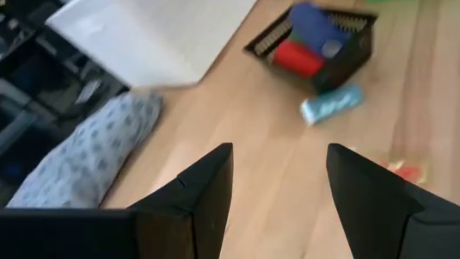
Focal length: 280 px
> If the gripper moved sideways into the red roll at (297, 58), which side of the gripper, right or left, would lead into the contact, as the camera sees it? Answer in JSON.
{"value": "right"}
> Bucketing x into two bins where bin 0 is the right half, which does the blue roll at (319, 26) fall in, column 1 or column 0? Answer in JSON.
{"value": "column 0"}
